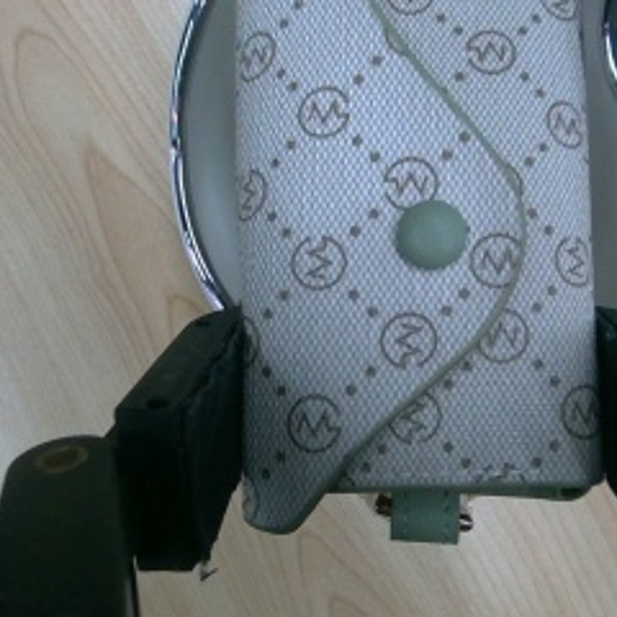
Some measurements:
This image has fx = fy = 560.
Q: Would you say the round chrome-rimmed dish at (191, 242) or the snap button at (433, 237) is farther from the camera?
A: the round chrome-rimmed dish
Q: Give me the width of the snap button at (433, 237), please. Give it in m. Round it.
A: 0.01 metres
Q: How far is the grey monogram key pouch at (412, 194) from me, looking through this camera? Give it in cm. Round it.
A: 9 centimetres
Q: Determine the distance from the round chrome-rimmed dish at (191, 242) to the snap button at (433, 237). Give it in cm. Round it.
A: 7 centimetres
